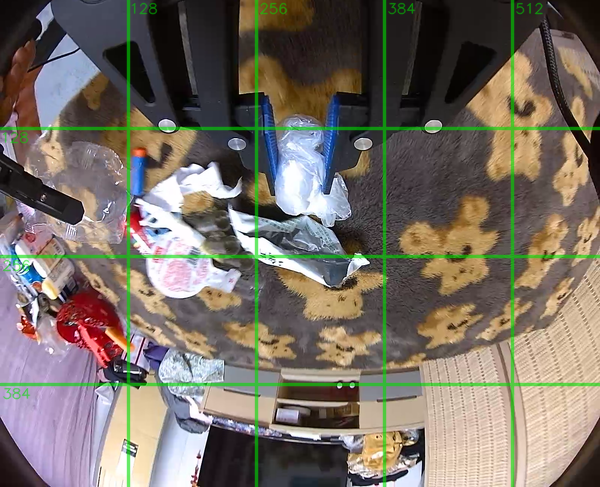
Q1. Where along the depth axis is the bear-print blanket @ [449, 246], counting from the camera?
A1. 19.3cm.

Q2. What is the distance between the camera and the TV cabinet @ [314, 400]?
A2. 125.3cm.

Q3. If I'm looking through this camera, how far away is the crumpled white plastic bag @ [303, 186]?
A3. 10.5cm.

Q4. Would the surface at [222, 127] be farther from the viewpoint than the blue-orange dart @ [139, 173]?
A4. No.

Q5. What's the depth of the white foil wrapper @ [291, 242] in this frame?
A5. 17.5cm.

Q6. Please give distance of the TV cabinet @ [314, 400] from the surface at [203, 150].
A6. 154.2cm.

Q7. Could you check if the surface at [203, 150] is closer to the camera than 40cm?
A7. Yes.

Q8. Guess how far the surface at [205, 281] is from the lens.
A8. 22.3cm.

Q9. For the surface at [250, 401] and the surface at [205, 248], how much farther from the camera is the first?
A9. 95.6cm.

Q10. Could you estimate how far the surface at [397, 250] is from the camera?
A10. 20.4cm.

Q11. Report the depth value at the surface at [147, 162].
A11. 17.1cm.

